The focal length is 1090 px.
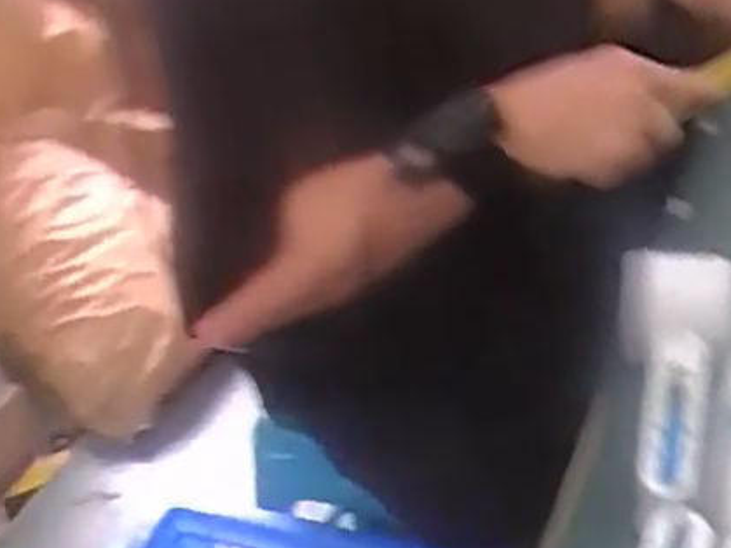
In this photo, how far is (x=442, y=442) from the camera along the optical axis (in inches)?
38.34

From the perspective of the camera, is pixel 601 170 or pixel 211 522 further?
pixel 211 522

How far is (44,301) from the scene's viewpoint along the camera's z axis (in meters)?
1.520

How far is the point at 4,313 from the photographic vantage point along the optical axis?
1.509 m

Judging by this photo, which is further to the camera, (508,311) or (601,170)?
(508,311)

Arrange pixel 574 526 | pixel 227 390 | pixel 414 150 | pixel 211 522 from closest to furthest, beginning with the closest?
pixel 574 526 → pixel 414 150 → pixel 211 522 → pixel 227 390

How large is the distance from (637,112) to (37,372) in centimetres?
110.7

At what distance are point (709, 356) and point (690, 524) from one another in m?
0.111

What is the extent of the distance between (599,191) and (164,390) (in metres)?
0.954

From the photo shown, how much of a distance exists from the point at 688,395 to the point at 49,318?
1177 millimetres

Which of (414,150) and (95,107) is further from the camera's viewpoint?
(95,107)

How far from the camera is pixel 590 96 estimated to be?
2.137ft

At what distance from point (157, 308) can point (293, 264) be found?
957mm

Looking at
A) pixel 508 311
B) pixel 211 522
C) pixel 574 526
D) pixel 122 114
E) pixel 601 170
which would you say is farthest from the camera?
pixel 122 114

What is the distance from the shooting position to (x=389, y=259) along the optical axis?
0.658 m

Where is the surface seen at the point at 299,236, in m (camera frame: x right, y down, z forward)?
(-0.037, -0.021, 0.606)

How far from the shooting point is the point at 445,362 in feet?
2.937

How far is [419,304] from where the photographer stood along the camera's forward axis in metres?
0.832

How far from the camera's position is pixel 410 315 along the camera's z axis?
0.844 meters

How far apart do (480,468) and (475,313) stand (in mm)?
213

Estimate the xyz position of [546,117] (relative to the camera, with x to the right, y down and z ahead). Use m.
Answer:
(0.110, -0.094, 0.657)

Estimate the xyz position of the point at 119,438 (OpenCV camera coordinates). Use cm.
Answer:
(-34.9, 23.4, 154.5)

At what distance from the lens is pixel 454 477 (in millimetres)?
1002
